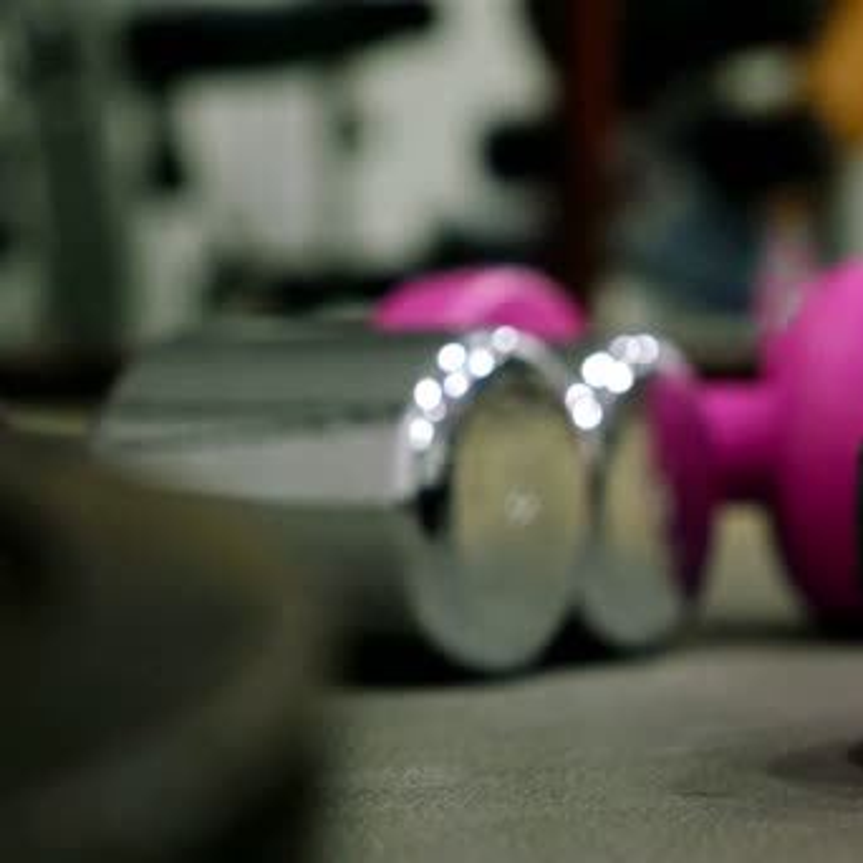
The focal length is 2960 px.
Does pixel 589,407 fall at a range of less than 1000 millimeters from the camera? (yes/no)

Yes.

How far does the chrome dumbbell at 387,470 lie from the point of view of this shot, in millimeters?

Around 647 millimeters.

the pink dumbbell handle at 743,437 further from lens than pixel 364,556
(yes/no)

Yes.

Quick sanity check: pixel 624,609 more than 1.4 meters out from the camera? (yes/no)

No.

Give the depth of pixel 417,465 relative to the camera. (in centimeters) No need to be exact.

Around 65 centimeters.

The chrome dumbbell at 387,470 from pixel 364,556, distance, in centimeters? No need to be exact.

Around 2 centimeters.

